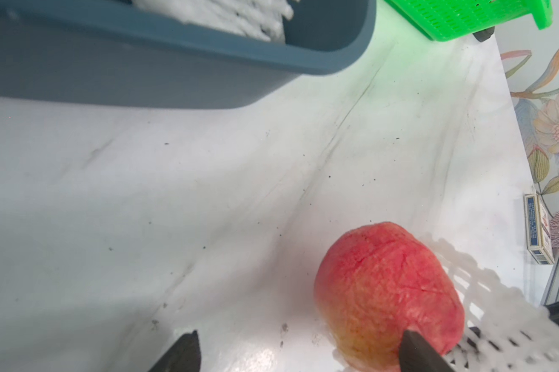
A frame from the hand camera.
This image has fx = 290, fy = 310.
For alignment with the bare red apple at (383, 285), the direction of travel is right.
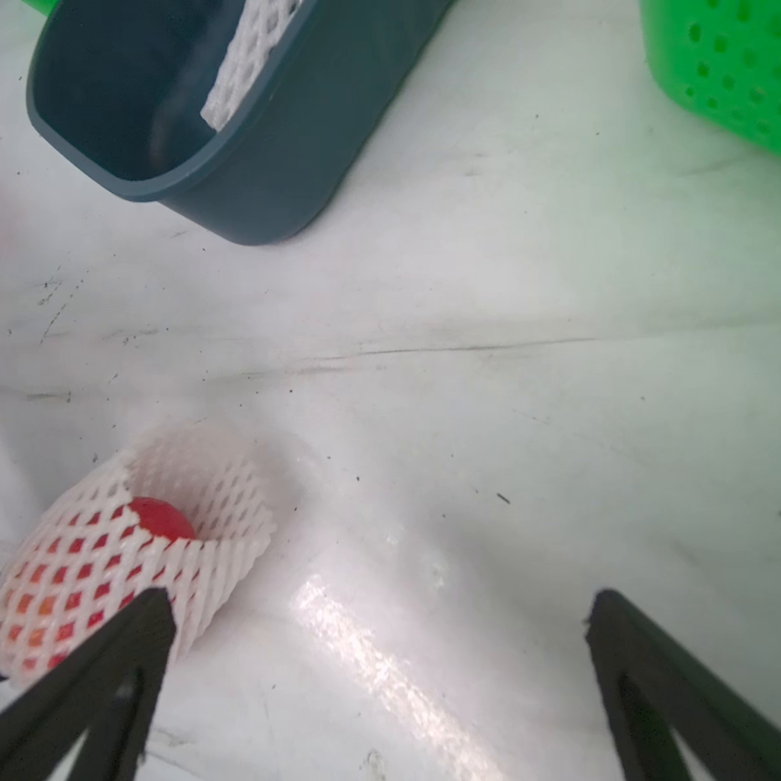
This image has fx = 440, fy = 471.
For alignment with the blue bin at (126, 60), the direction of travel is left.
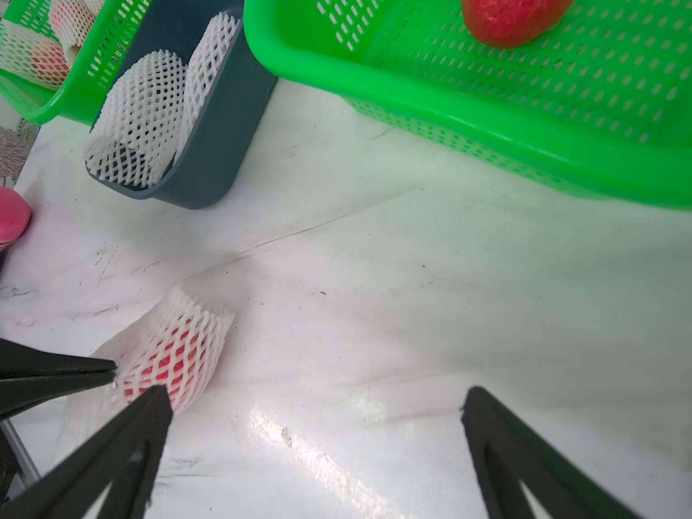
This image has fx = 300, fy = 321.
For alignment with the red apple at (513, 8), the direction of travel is right.
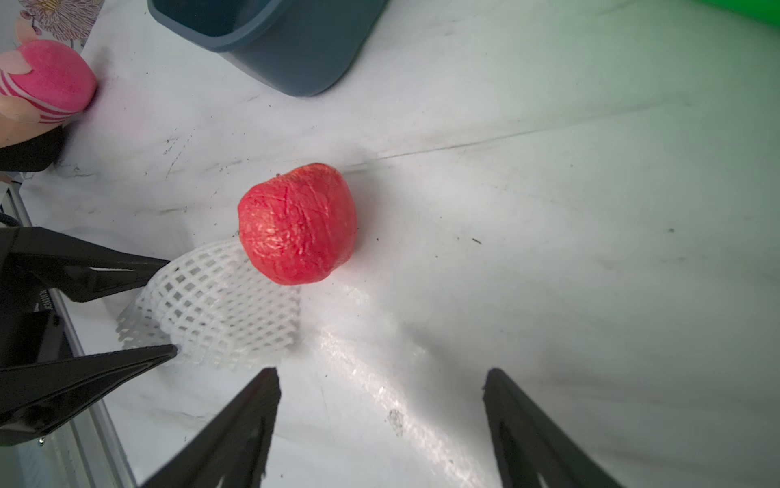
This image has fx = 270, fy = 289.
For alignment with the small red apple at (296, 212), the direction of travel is left.
